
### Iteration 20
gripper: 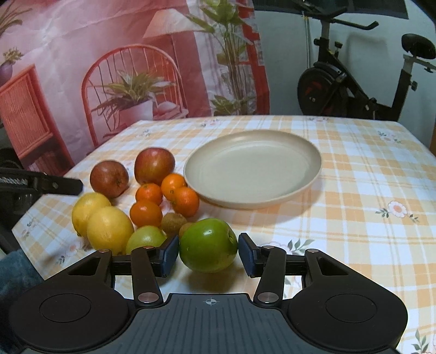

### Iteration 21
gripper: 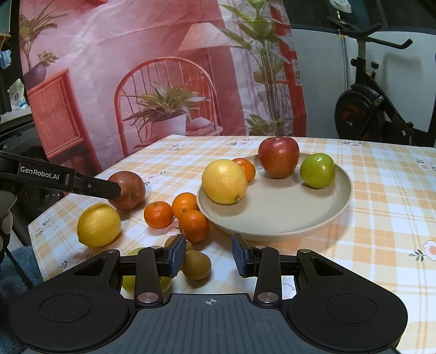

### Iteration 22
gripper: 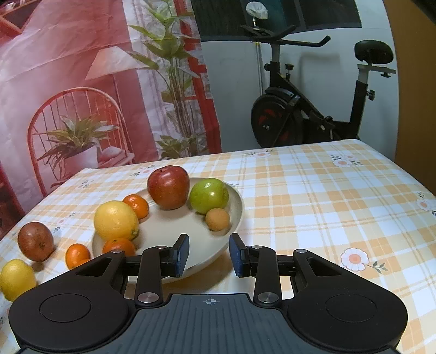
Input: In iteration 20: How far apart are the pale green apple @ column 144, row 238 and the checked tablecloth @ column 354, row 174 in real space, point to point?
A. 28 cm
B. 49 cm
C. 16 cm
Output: A. 28 cm
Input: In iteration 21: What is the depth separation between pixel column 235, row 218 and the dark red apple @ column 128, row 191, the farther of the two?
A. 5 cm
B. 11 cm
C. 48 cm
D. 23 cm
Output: A. 5 cm
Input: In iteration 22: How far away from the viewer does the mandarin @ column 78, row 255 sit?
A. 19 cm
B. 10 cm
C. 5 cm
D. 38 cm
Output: A. 19 cm
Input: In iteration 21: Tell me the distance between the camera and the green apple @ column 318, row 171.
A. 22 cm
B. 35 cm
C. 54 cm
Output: A. 22 cm
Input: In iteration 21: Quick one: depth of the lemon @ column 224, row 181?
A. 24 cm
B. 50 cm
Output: A. 24 cm
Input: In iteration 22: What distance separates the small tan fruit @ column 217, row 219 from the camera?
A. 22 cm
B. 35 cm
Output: A. 22 cm
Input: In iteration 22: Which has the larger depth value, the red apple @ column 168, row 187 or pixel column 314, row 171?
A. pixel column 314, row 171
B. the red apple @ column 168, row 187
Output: A. pixel column 314, row 171
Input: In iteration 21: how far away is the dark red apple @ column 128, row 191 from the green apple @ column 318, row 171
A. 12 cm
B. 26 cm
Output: B. 26 cm
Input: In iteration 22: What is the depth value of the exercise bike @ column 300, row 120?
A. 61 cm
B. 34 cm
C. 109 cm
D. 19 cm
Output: C. 109 cm
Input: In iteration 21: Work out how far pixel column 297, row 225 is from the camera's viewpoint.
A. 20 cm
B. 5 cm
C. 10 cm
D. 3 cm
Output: A. 20 cm
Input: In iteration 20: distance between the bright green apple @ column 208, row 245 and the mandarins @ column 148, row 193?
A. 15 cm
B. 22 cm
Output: A. 15 cm
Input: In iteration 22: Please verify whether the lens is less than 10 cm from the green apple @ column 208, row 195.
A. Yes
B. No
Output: B. No
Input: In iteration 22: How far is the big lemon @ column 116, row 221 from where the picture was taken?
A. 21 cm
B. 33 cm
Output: A. 21 cm
